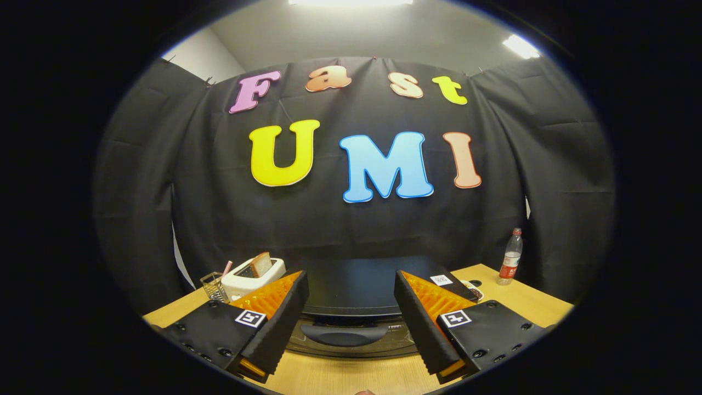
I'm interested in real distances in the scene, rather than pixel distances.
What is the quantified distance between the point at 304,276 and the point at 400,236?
1.916 ft

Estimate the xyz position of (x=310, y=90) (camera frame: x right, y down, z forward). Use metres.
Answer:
(-0.234, -0.671, 0.724)

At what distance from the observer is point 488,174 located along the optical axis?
27.21 inches

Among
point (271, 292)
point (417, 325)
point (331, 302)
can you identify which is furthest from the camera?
point (331, 302)

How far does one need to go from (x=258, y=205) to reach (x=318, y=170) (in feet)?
0.980

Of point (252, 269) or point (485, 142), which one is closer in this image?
point (252, 269)

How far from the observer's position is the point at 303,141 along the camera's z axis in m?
0.692

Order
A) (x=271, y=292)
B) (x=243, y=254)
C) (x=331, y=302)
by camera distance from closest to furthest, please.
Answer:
1. (x=271, y=292)
2. (x=331, y=302)
3. (x=243, y=254)

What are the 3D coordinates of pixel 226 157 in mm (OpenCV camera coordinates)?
(-608, -254, 661)

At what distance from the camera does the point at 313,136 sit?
69.8cm

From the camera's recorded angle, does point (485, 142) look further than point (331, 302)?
Yes

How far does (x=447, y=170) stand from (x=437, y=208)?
0.199 m

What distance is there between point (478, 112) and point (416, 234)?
2.998 ft

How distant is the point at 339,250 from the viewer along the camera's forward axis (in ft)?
2.187

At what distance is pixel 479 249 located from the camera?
68.3 centimetres

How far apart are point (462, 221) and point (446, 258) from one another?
195 millimetres

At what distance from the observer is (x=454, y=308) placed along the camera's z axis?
75mm

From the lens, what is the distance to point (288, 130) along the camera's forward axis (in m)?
0.699

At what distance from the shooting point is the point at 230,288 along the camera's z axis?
0.276m

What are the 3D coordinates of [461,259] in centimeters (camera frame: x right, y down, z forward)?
(47.8, 28.5, 67.7)

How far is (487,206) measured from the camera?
2.248ft

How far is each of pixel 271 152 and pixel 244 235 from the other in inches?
16.40

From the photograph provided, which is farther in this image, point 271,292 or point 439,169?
point 439,169
